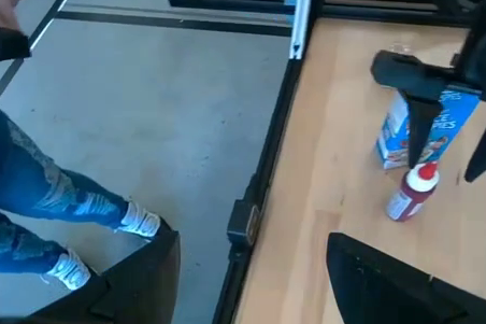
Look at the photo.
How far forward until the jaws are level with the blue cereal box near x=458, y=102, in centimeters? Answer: 28.4 cm
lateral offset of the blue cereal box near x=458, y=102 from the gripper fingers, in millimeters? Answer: 240 mm to the right
